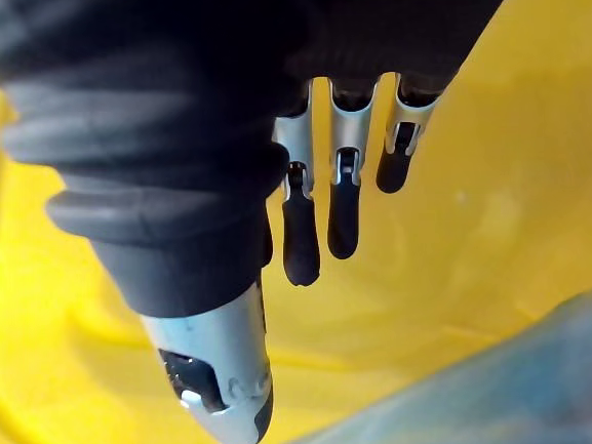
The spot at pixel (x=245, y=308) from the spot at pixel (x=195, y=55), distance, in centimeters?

5.1 centimeters

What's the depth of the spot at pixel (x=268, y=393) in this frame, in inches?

3.3 inches

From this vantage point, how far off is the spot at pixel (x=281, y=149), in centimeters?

6.5 centimeters

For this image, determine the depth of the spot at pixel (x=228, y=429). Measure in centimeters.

7.8 centimeters

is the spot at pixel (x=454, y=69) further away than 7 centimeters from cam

Yep

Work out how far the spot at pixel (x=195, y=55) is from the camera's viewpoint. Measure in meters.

0.049 meters

